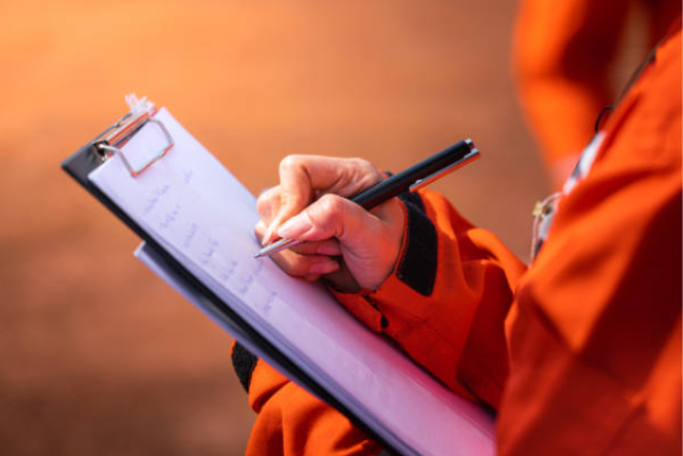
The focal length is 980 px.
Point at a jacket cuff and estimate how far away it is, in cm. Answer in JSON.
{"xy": [403, 271], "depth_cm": 56.8}
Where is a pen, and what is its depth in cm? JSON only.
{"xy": [402, 182], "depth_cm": 57.9}
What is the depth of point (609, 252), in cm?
44.0
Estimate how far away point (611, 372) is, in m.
0.447
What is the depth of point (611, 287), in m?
0.440
